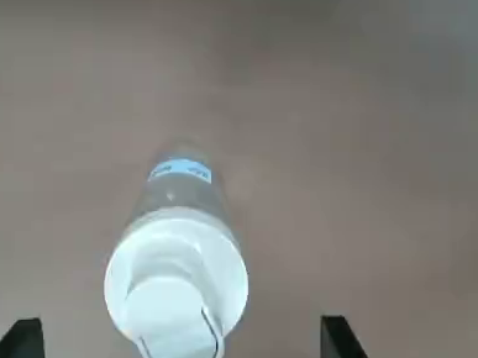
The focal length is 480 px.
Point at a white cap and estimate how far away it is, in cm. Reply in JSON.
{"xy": [177, 272], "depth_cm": 16.7}
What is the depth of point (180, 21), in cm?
40.0
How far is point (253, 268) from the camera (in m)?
0.433
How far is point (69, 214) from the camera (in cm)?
41.8
